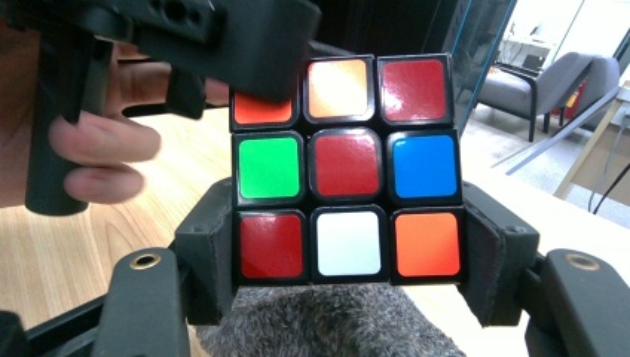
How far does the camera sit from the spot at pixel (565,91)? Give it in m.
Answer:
2.768
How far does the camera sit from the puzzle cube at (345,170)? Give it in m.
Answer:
0.082
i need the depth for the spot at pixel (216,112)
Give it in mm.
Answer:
498
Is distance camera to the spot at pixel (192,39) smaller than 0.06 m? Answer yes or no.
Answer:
No
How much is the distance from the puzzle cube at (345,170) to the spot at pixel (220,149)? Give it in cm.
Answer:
33.7
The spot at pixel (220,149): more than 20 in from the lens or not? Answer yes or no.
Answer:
No
